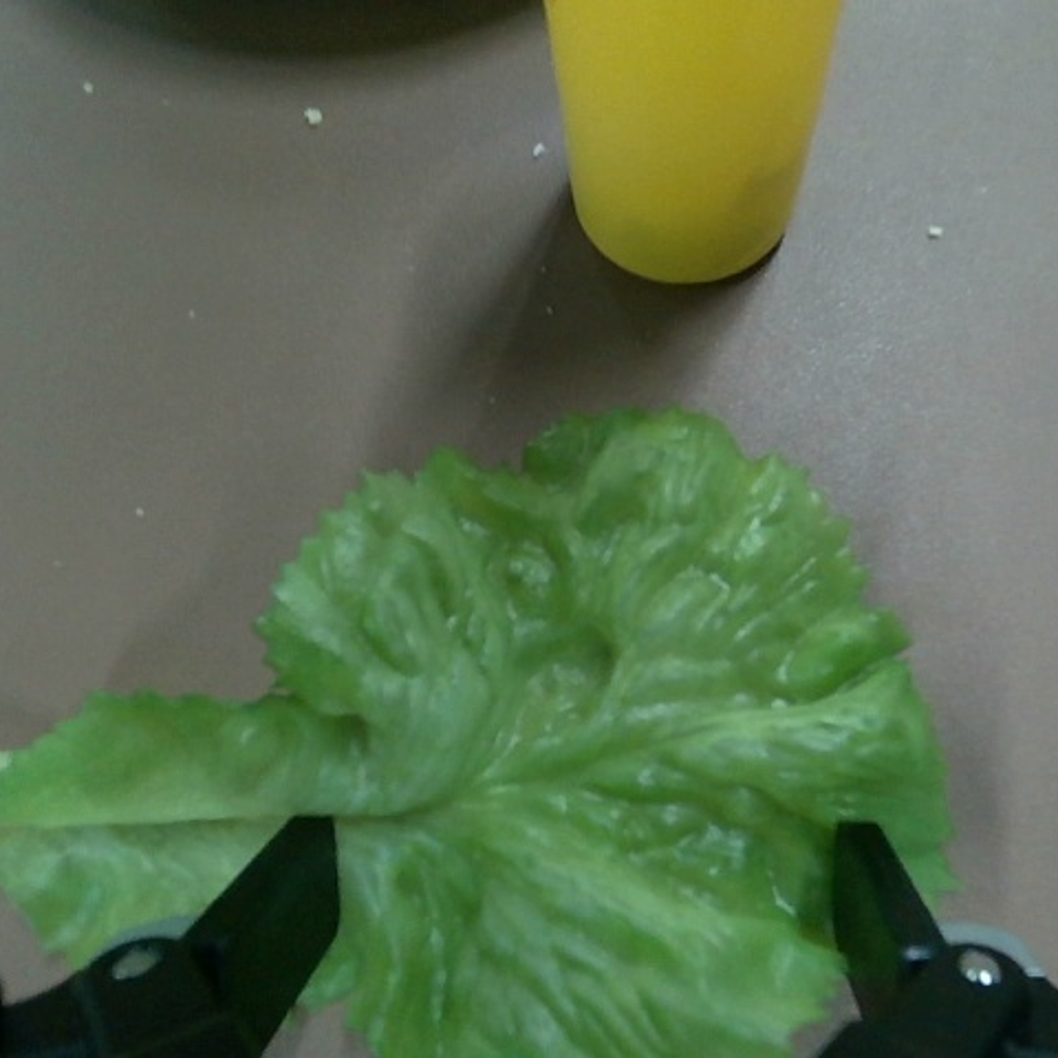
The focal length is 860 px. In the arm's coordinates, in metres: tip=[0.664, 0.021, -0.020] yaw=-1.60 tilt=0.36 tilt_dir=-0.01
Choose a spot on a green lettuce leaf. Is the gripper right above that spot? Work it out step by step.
Green lettuce leaf: pixel (583, 704)
Going straight down, the gripper lands at: (597, 842)
Offset right in the picture: about -0.001 m
Offset up in the picture: about 0.024 m
Picture right, in the arm's axes = (cos(yaw), sin(yaw)) = (cos(-1.60), sin(-1.60)) = (-0.029, -1.000)
Picture up, in the arm's axes = (-sin(yaw), cos(yaw)) = (1.000, -0.029)
Move = offset right * picture right + offset up * picture up = -0.001 * (-0.029, -1.000) + 0.024 * (1.000, -0.029) = (0.024, 0.000) m
Goal = tip + move = (0.664, 0.021) + (0.024, 0.000) = (0.688, 0.021) m
Length of the move = sqrt(0.024^2 + 0.000^2) = 0.024 m
Lined up (within 0.02 m)? 0.024 >= 0.02, so no
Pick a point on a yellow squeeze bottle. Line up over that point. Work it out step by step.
Yellow squeeze bottle: pixel (695, 131)
Going straight down, the gripper lands at: (597, 842)
Offset right in the picture: about 0.019 m
Offset up in the picture: about 0.114 m
Picture right, in the arm's axes = (cos(yaw), sin(yaw)) = (cos(-1.60), sin(-1.60)) = (-0.029, -1.000)
Picture up, in the arm's axes = (-sin(yaw), cos(yaw)) = (1.000, -0.029)
Move = offset right * picture right + offset up * picture up = 0.019 * (-0.029, -1.000) + 0.114 * (1.000, -0.029) = (0.113, -0.022) m
Goal = tip + move = (0.664, 0.021) + (0.113, -0.022) = (0.777, -0.001) m
Length of the move = sqrt(0.113^2 + (-0.022)^2) = 0.115 m
Lined up before moving (within 0.02 m)? 0.115 >= 0.02, so no
